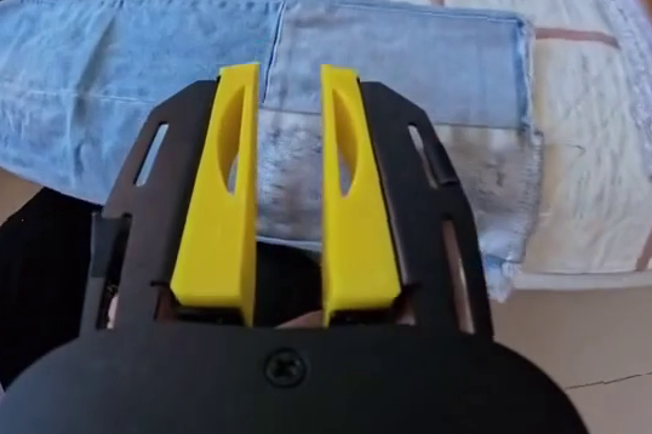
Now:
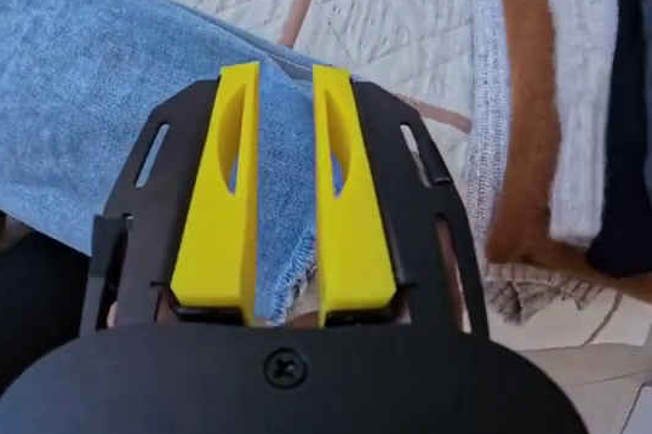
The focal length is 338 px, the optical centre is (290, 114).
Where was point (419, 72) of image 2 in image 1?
[556, 7]
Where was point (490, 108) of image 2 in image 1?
[626, 14]
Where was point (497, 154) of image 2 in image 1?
[650, 45]
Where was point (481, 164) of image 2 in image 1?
[641, 59]
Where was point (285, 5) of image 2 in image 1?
out of view
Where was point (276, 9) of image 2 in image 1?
out of view
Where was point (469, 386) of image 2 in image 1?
on the gripper
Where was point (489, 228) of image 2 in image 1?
out of view
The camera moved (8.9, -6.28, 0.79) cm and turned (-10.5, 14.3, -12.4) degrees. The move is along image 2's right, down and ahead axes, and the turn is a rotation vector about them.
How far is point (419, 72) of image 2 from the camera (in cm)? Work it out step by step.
Match in image 1: (556, 7)
Lens distortion: too large to triangulate
Depth ~ 28.1 cm
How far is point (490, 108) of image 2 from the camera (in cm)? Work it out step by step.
Match in image 1: (626, 14)
Lens distortion: too large to triangulate
Depth ~ 23.7 cm
